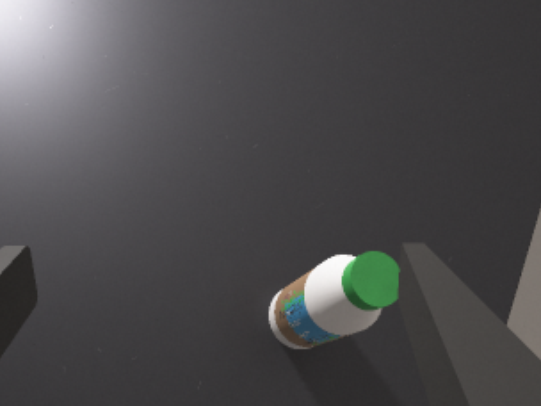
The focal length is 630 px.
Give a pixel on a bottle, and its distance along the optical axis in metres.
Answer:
(335, 300), 0.350 metres

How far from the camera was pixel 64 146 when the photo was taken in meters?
0.449

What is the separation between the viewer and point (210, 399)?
42.2 centimetres

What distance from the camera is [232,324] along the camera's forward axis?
0.442 meters

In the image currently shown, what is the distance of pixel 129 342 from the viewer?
1.376ft

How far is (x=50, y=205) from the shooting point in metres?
0.434

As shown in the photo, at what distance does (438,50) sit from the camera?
0.573 meters

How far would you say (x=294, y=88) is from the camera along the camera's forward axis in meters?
0.517
